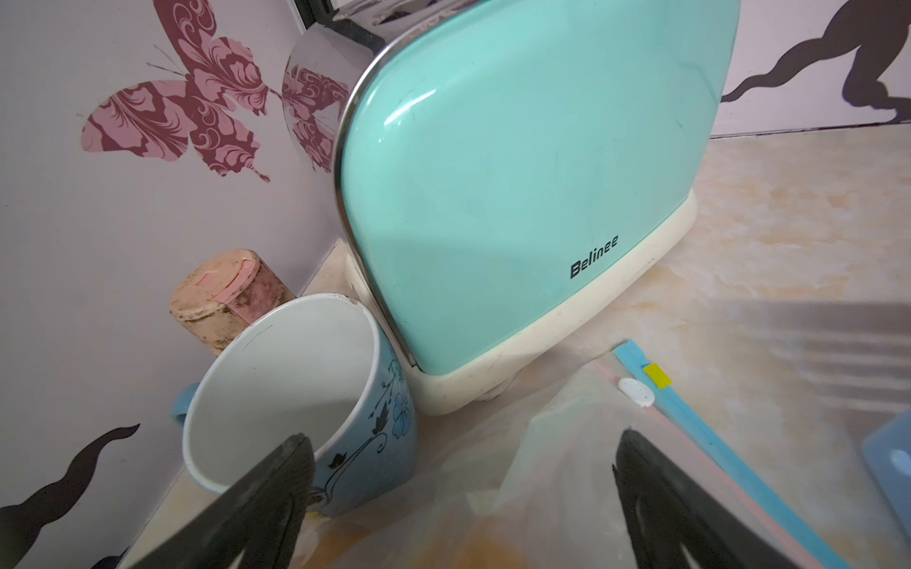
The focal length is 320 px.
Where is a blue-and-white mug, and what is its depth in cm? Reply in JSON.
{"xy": [295, 394], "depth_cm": 15.6}
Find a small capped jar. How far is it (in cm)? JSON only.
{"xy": [227, 296], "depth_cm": 15.5}
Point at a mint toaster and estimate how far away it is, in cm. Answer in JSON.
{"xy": [517, 197], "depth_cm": 14.1}
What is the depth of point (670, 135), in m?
0.179
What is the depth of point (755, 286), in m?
0.231
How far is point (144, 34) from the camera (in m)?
0.235
